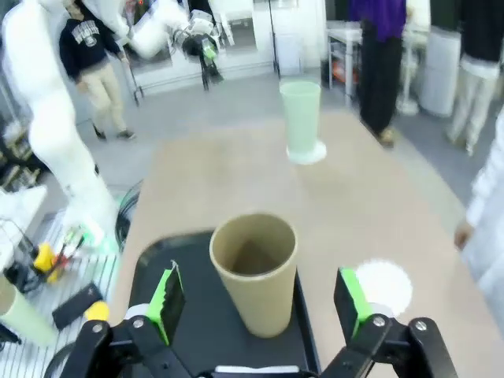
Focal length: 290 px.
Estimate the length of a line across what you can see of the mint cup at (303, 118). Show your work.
True size ≈ 19.1 cm
Edges: (299, 81), (309, 163)
Size in the image = √((309 − 299)² + (163 − 81)²) = 83 px
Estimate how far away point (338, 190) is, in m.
0.559
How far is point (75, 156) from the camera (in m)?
0.578
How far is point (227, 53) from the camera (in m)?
3.575
